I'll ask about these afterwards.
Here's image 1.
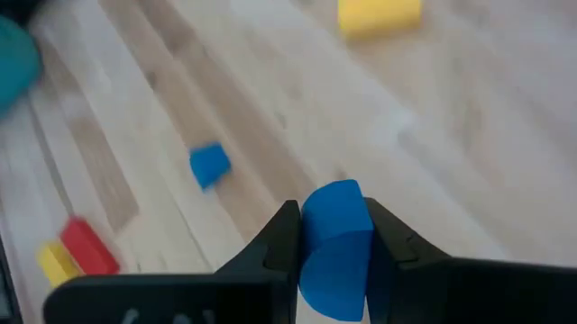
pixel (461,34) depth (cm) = 22.0
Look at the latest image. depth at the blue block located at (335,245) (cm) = 7.9
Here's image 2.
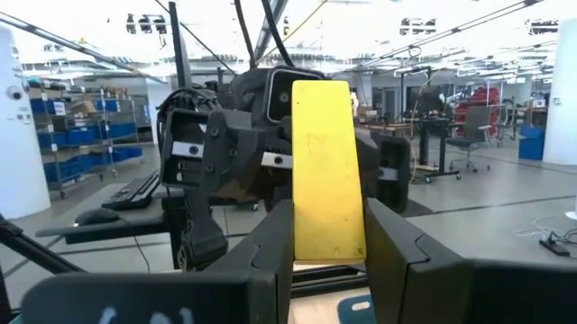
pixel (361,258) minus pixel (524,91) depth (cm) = -493.2
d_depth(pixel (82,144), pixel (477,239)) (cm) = 175.6
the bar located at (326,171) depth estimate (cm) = 11.3
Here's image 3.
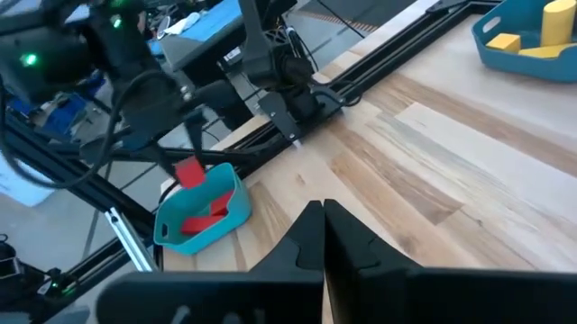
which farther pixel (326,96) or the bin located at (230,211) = pixel (326,96)
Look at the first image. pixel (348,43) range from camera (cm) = 25.6
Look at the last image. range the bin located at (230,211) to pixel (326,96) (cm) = 27.2
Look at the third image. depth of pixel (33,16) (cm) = 25.8
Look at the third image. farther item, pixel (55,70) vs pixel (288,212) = pixel (288,212)
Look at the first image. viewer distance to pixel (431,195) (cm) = 20.9
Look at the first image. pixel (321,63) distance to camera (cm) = 26.3
